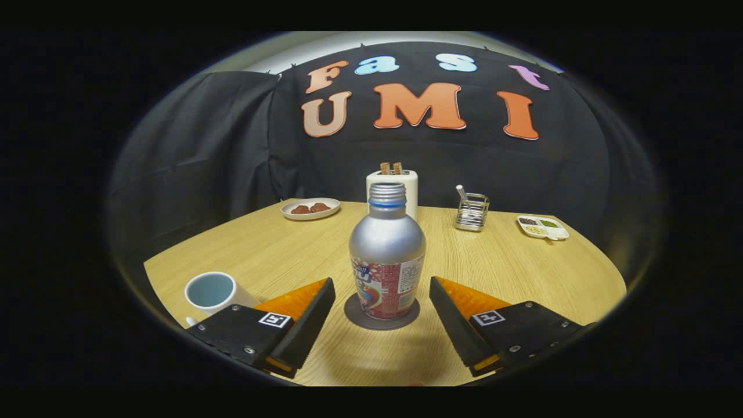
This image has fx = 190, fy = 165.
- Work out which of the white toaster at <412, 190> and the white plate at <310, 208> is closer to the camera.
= white toaster
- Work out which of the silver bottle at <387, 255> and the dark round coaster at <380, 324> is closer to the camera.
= silver bottle
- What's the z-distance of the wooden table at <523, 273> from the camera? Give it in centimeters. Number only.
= 24.3
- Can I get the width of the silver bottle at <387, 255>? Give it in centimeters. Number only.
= 6.7
